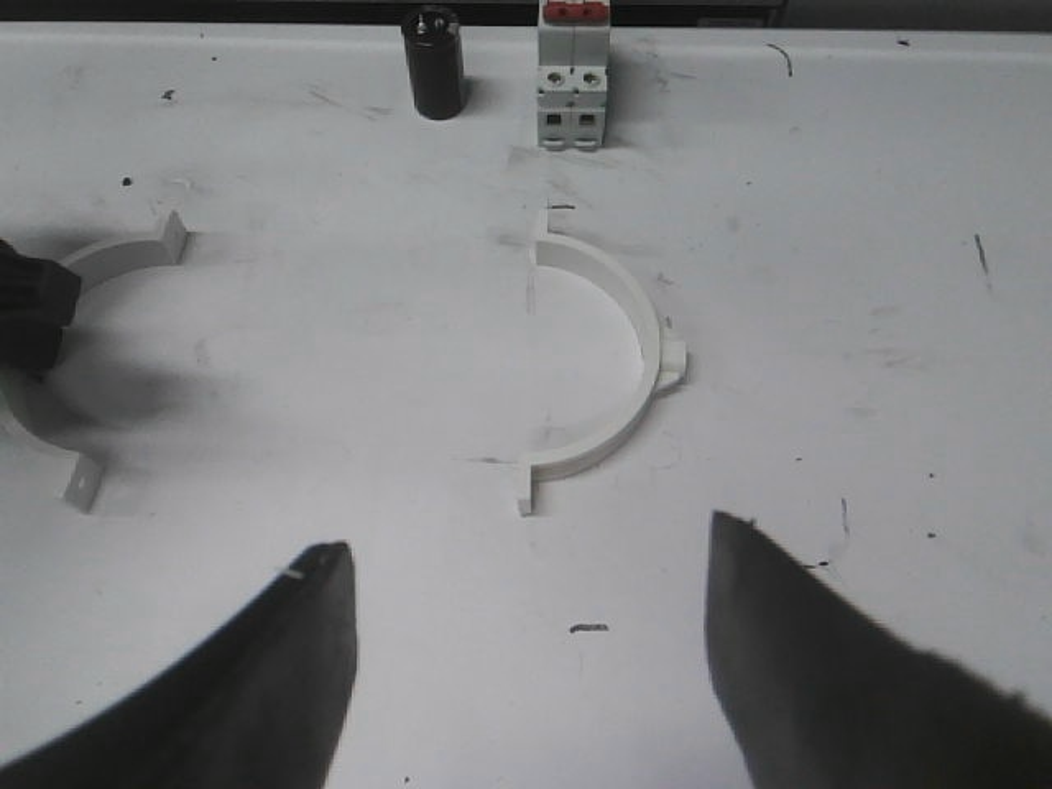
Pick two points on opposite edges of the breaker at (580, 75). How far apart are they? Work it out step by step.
Real span ~ 3.5 cm
Opposite edges: (538, 75), (607, 75)
Span in pixels = 607 - 538 = 69 px
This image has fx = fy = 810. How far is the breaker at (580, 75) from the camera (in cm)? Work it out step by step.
Depth = focal length * real span / span in pixels = 810 * 3.5 / 69 = 41.1 cm
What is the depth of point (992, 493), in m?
0.349
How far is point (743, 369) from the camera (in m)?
0.380
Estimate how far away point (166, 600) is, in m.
0.335
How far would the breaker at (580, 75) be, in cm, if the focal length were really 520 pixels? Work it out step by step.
Depth = focal length * real span / span in pixels = 520 * 3.5 / 69 = 26.4 cm
